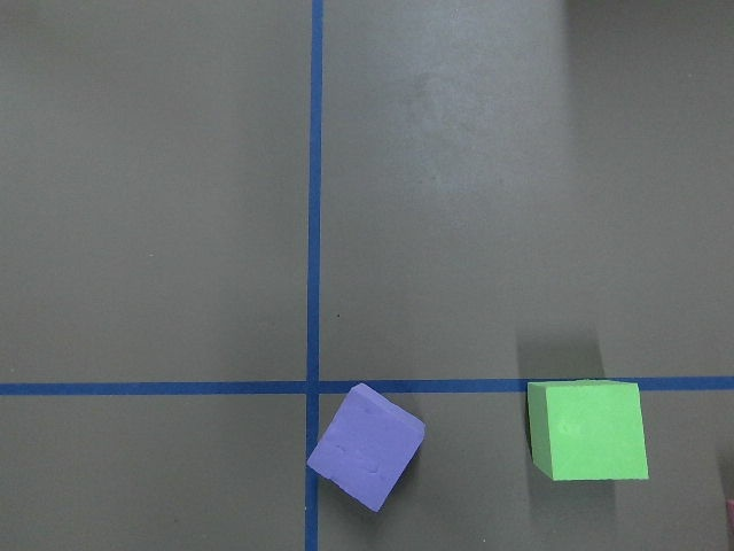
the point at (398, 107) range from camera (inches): 17.8
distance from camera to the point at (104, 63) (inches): 19.1
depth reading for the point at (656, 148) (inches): 16.7
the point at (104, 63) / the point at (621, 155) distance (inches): 18.1
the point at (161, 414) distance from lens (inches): 17.1
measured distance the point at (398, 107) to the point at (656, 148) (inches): 8.3
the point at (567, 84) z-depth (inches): 17.3
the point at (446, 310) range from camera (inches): 16.7
